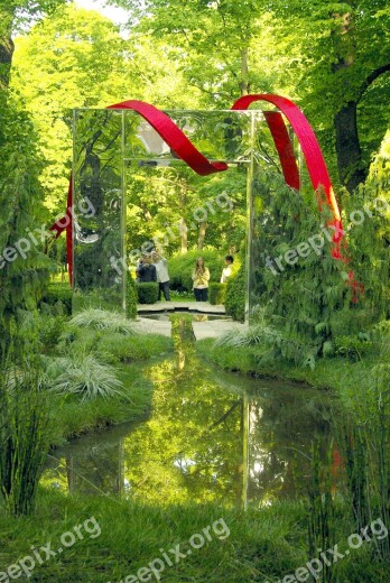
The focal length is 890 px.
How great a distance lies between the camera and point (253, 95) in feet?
50.6

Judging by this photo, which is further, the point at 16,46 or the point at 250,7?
the point at 16,46

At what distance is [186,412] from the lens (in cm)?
915

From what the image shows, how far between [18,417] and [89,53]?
27.5 meters

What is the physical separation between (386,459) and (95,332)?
296 inches

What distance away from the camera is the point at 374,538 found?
4517 millimetres

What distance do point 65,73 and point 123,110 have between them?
16.5 m

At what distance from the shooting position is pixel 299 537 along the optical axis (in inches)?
198

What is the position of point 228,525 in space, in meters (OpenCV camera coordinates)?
(0.19, 1.34, 5.12)

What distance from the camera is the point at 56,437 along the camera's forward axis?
7577 mm

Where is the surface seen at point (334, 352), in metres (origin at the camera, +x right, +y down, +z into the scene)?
(1.69, 0.74, 10.79)

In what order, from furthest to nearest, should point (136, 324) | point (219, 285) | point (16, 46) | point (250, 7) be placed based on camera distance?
1. point (16, 46)
2. point (219, 285)
3. point (250, 7)
4. point (136, 324)

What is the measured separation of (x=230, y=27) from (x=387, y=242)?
12.2 metres

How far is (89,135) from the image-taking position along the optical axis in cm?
1507

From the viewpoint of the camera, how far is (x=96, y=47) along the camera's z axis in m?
30.7

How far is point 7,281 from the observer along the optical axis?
327 inches

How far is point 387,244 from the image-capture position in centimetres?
1164

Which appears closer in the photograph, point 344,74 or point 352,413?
point 352,413

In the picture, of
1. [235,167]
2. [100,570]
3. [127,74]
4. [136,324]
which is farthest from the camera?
[127,74]

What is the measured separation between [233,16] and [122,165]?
5.73m

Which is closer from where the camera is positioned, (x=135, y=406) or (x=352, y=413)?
(x=352, y=413)

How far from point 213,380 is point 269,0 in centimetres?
886

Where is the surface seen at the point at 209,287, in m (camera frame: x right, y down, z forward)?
(0.35, -0.10, 22.11)
